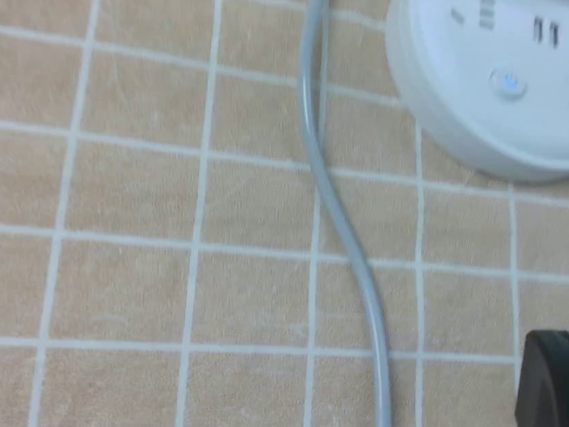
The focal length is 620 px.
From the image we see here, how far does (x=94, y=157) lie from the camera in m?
0.255

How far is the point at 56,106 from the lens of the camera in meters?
0.257

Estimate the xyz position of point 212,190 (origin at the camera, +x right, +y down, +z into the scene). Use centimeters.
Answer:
(-3.0, -1.0, 26.4)

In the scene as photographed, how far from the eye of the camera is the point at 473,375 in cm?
27.5

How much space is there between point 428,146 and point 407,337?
94 millimetres

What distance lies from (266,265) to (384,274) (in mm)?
54

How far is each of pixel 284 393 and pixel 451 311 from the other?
86 mm

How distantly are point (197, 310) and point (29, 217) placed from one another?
71 mm

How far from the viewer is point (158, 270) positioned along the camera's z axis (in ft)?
0.819

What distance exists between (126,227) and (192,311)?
1.66 inches

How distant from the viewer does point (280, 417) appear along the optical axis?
0.812 feet

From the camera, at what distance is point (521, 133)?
0.281m

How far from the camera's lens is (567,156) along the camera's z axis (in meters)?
0.285

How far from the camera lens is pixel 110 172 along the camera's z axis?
25.5 centimetres

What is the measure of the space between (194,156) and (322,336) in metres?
0.093

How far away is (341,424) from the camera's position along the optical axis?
0.253 meters

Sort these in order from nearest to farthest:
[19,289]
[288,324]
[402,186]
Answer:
[19,289] < [288,324] < [402,186]

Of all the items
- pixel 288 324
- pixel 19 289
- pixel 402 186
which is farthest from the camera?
pixel 402 186

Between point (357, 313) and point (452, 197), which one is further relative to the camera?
point (452, 197)

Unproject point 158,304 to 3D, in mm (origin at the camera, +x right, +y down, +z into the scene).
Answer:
(-49, 36, 246)

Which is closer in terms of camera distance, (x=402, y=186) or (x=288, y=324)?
(x=288, y=324)

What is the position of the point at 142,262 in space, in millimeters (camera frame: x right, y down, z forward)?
(-55, 19, 249)

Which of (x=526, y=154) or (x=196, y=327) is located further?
(x=526, y=154)
